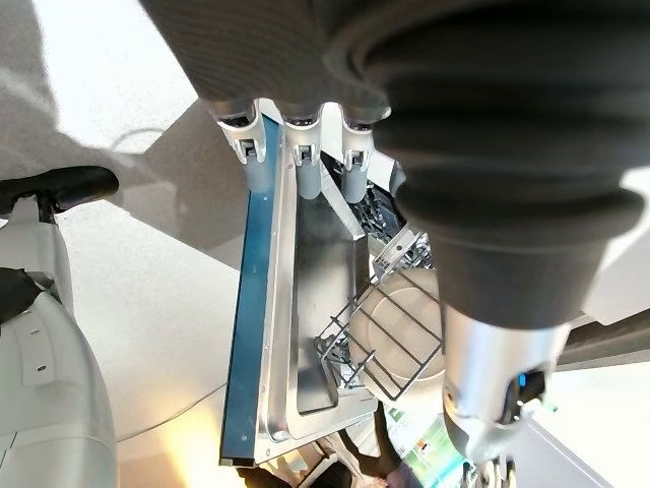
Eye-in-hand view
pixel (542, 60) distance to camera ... 0.041 m.
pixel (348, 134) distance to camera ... 0.142 m.
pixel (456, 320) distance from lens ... 0.077 m.
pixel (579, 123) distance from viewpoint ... 0.045 m.
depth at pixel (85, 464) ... 0.232 m.
